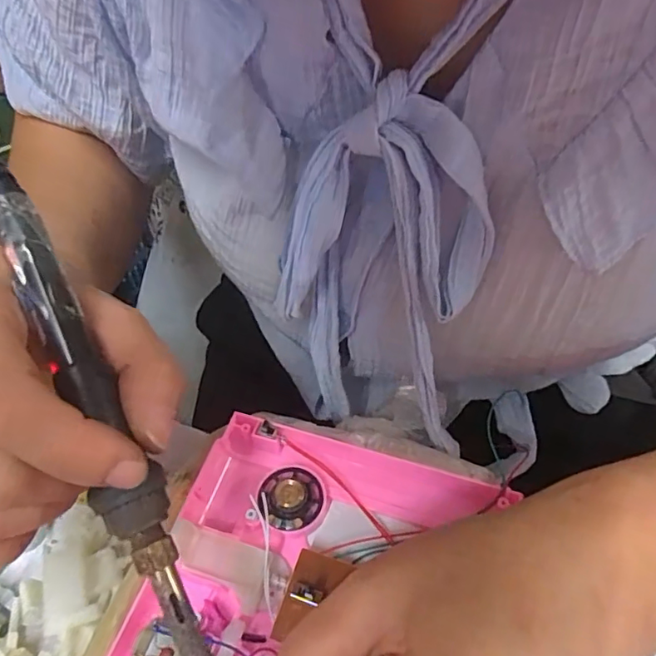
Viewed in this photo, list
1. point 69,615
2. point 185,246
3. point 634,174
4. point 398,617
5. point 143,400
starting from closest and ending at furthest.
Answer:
point 398,617, point 143,400, point 634,174, point 69,615, point 185,246

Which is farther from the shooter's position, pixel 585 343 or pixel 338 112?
pixel 585 343

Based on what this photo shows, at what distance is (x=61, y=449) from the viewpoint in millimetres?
132

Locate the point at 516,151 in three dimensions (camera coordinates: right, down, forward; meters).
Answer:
(0.066, -0.062, 0.197)

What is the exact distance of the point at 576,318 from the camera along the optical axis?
226 mm

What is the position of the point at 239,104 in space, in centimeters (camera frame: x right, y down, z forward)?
(-3.4, -8.4, 20.8)

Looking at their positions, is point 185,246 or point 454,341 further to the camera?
point 185,246

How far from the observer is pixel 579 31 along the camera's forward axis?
16.5 centimetres

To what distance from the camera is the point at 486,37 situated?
0.590 ft

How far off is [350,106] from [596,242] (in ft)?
0.34

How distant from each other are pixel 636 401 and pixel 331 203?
0.930 ft

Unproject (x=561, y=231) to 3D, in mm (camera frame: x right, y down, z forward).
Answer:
(82, -33, 195)

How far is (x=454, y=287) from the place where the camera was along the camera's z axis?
223 mm

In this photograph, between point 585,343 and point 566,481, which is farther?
point 585,343

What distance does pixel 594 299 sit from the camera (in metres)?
0.22

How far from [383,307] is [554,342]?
7.6 cm

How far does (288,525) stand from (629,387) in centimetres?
27.7

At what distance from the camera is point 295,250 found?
0.22 meters

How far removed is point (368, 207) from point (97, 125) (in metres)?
0.17

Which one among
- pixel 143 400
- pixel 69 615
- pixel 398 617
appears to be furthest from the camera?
pixel 69 615

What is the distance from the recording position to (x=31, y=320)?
16.3cm

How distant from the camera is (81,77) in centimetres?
29.4

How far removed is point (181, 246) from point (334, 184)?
1.346 ft
